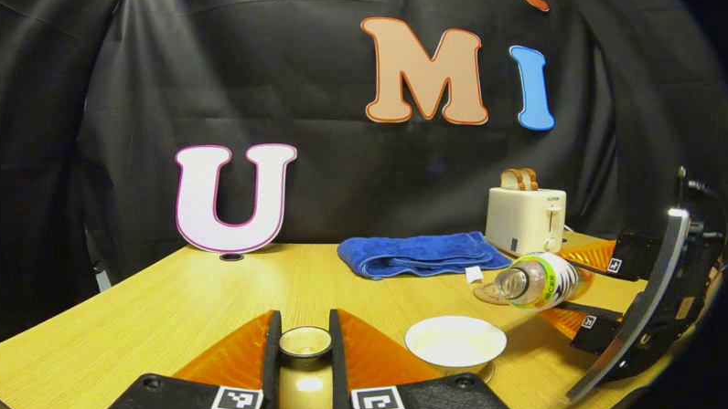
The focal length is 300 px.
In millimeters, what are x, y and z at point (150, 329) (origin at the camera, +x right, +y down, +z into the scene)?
(-243, 180, 253)

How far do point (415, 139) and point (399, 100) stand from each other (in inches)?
4.73

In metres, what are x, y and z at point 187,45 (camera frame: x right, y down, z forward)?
(-0.465, -0.504, 0.585)

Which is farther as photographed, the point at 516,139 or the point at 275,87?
the point at 516,139

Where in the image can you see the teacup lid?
(305, 343)

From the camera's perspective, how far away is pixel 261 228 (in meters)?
0.667

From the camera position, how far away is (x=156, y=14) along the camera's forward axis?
0.517 m

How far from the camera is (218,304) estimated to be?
1.196ft

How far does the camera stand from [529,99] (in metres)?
0.770

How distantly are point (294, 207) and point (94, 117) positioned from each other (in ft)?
1.943

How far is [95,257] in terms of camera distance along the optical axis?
0.531 metres

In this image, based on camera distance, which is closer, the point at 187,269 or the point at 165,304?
the point at 165,304

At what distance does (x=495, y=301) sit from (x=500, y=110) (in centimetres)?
63.7

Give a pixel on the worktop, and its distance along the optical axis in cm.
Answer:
(161, 316), 29.2 cm

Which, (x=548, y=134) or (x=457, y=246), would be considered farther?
(x=548, y=134)

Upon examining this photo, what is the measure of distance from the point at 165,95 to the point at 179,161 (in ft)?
0.704

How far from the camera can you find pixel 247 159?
690 mm

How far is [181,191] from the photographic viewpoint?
63.3cm

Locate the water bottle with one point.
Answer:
(538, 280)

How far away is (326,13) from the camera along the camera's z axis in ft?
2.118
